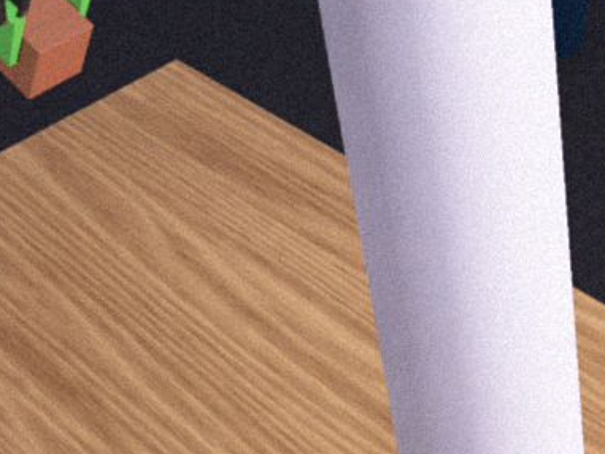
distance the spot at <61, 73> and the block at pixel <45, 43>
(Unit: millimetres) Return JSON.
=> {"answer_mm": 39}
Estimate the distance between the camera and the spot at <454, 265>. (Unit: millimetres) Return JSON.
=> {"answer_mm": 258}
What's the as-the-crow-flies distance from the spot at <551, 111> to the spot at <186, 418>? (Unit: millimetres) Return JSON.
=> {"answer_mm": 388}
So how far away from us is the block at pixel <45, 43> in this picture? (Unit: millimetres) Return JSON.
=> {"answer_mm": 664}
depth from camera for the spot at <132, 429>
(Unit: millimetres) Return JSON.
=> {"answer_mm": 593}
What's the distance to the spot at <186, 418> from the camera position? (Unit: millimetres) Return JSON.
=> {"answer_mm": 596}
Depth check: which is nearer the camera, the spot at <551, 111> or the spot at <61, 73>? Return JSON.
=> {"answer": "spot at <551, 111>"}
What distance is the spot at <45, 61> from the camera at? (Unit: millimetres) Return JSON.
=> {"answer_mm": 671}
